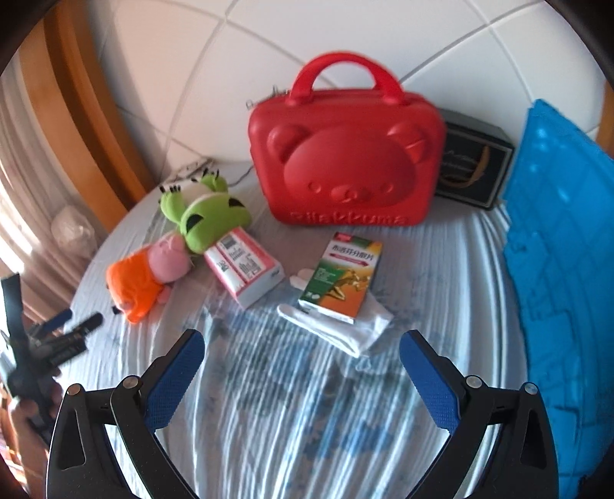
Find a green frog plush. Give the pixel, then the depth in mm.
(x=203, y=215), 350 millimeters
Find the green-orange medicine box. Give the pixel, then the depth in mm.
(x=342, y=280), 320 millimeters
